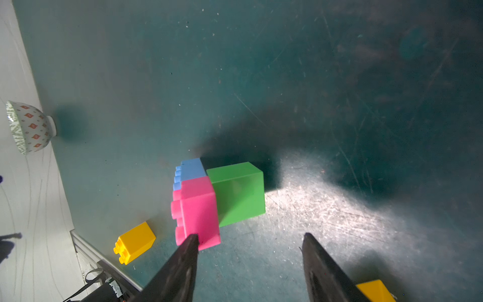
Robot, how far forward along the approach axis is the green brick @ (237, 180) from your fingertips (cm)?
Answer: 3.6 cm
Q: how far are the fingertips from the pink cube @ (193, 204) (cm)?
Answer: 3.6 cm
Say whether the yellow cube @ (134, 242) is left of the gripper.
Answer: Yes
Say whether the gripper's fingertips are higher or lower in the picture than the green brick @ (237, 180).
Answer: Lower
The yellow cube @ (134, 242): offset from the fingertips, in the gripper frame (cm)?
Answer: Left by 16.8 cm, down by 14.4 cm, forward by 10.4 cm
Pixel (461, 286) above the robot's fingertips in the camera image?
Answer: No
